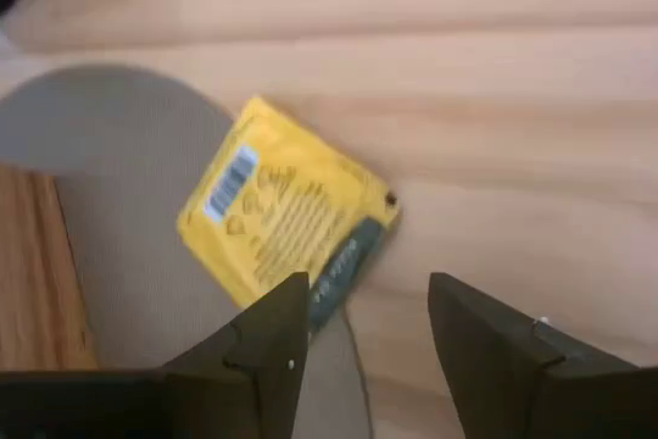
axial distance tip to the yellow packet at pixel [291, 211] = 3.7cm.
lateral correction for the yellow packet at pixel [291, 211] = Left.
